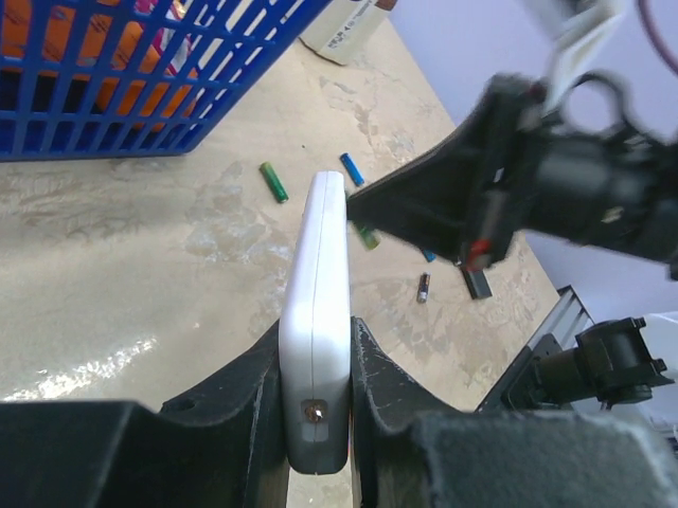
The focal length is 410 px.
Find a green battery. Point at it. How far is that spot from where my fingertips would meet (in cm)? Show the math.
Where the fingertips would meet: pixel (322, 325), depth: about 14.8 cm
Green battery: pixel (273, 184), depth: about 40.2 cm
Ahead = object depth - fingertip depth = 40.2 - 14.8 = 25.4 cm
Right of the fingertips: about -6.2 cm
Down from the fingertips: about -9.5 cm
Straight-line distance = sqrt(ahead^2 + right^2 + down^2) = sqrt(25.4^2 + (-6.2)^2 + (-9.5)^2) = 27.8 cm
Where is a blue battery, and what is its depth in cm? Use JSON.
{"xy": [346, 161], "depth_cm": 50.0}
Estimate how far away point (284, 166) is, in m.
0.433
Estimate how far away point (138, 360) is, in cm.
26.4
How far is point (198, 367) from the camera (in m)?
0.287
